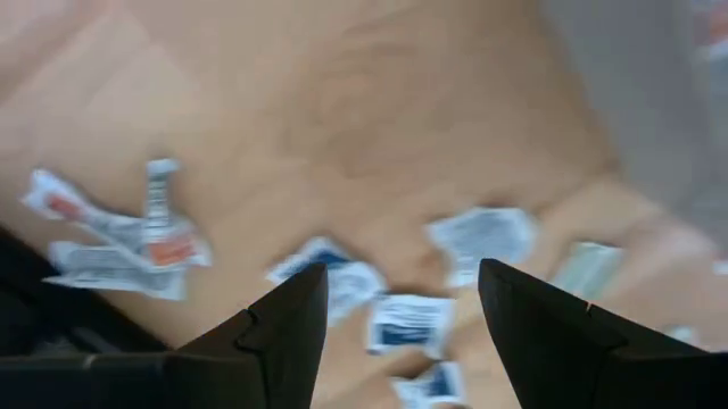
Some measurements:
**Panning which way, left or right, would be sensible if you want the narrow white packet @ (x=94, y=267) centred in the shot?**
left

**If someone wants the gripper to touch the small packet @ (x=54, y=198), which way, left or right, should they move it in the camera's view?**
left

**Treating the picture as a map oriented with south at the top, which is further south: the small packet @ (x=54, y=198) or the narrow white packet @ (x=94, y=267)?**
the small packet

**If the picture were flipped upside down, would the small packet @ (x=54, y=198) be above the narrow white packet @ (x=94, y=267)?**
no

